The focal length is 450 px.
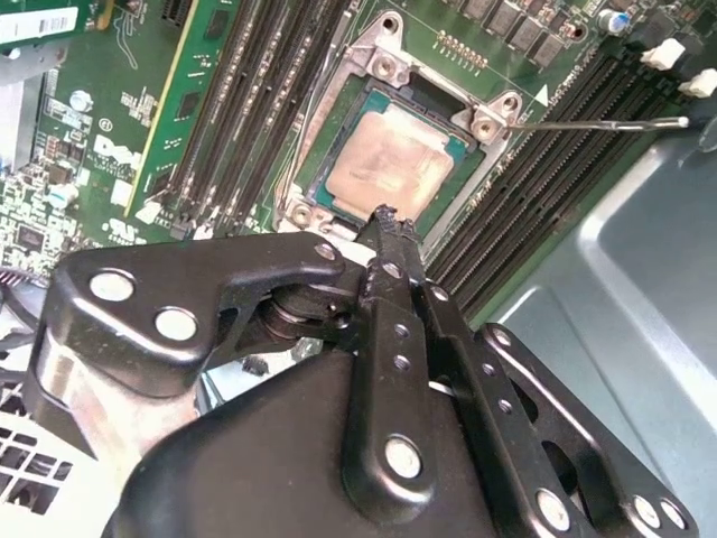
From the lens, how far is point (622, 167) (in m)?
0.19

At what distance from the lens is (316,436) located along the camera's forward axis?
66 mm

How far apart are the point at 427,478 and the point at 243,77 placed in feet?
0.51

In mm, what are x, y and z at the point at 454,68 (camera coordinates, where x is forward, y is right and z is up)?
(168, 37, 75)

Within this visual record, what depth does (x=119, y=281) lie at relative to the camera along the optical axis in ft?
0.23

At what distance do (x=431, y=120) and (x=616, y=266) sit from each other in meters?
0.10

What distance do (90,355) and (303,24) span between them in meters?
0.14

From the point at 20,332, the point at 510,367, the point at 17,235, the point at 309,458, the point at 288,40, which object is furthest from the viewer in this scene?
the point at 20,332

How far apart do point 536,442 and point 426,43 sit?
0.465ft

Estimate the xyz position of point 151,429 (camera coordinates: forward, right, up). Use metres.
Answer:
(0.062, -0.029, -0.023)

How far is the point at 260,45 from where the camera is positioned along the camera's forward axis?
6.36 inches

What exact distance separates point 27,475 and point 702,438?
283mm

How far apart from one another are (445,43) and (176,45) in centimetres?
10.0

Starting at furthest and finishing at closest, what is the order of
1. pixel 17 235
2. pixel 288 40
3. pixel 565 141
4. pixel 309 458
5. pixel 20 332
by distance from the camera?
pixel 20 332 > pixel 17 235 > pixel 565 141 > pixel 288 40 > pixel 309 458

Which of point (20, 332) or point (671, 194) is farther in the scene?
point (20, 332)

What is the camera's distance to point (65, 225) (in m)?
0.21

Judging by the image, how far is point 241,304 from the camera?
3.60 inches

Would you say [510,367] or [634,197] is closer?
[510,367]

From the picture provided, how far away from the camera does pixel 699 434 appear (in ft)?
0.42

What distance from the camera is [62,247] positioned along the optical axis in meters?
0.21

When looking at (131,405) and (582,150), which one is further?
(582,150)

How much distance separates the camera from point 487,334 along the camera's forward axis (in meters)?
0.12

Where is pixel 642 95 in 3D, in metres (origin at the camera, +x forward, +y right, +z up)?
(0.170, 0.111, 0.066)
